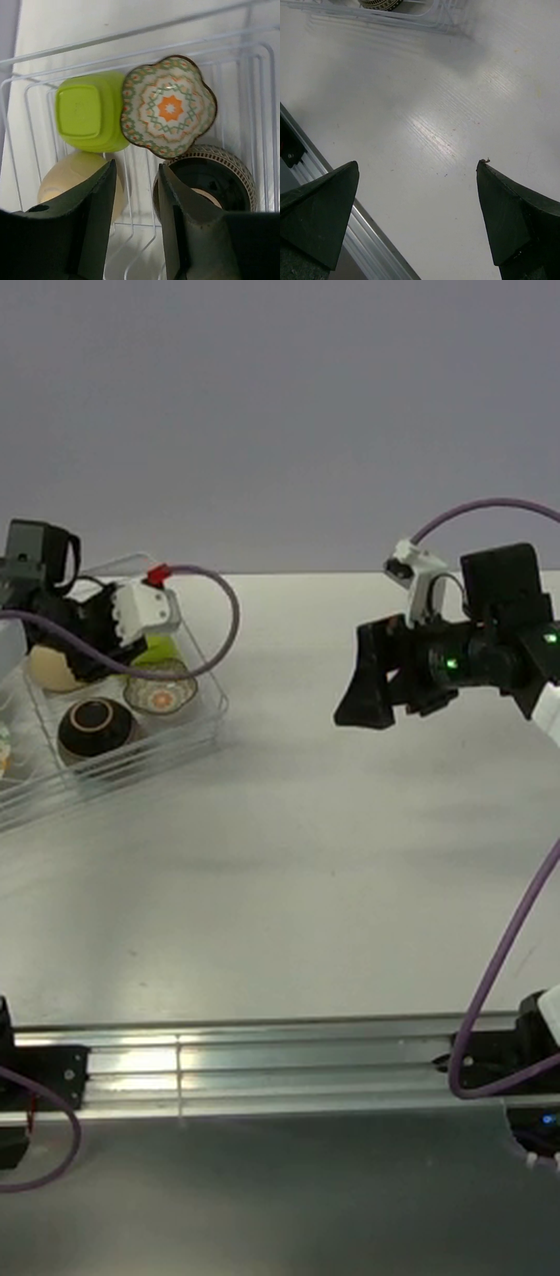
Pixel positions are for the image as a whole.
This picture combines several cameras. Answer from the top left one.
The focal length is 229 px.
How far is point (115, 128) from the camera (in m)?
0.25
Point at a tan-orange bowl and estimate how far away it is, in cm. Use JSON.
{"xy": [72, 178], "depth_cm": 26.1}
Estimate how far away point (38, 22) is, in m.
0.33
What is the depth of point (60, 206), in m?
0.08
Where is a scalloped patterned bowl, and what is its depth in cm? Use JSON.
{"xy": [168, 107], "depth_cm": 22.3}
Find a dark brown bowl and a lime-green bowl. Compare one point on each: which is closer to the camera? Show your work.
Dark brown bowl: at (211, 181), depth ≈ 20.7 cm
Lime-green bowl: at (87, 111), depth ≈ 24.7 cm
Compare the depths: 20.7 < 24.7
Closer: dark brown bowl
